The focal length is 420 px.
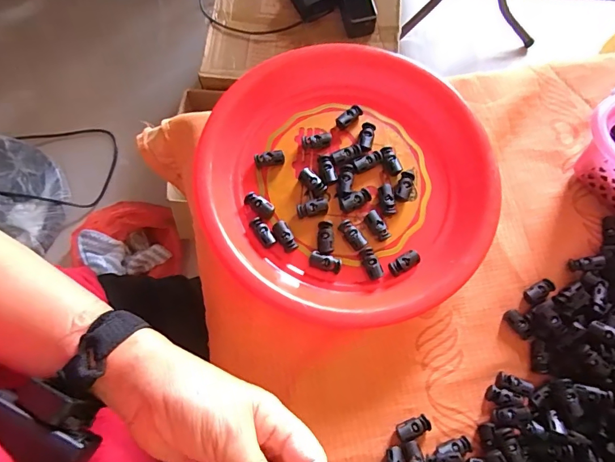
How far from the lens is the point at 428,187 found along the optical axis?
391 mm

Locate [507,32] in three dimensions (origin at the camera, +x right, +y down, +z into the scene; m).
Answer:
(0.516, -0.511, 1.095)

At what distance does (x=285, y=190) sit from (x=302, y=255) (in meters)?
0.060

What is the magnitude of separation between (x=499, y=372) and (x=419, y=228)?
13.8cm

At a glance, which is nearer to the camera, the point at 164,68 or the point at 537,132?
the point at 537,132

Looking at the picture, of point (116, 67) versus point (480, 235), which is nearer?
point (480, 235)

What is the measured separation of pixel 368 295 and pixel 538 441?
0.172 meters

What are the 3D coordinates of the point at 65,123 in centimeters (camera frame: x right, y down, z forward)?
(-61.7, -27.4, 108.2)

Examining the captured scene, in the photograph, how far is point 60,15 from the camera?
1.093 metres

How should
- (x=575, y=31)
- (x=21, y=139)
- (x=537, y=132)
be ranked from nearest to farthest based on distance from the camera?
(x=537, y=132) → (x=575, y=31) → (x=21, y=139)

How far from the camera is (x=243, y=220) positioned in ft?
1.223

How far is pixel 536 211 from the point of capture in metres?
0.410

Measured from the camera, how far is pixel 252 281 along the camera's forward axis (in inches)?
13.71

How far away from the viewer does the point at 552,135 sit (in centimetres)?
43.2

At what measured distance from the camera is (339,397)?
0.345 m

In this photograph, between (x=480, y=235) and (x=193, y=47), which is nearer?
(x=480, y=235)

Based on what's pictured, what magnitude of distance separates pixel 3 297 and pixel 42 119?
3.209 ft

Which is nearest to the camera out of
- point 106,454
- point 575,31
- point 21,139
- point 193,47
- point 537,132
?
point 106,454

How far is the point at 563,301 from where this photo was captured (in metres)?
0.373

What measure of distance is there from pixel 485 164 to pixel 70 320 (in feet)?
1.141

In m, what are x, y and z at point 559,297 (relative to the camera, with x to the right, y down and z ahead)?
(0.224, 0.059, 0.377)

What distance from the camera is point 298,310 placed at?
337mm

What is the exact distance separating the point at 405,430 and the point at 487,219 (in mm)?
186
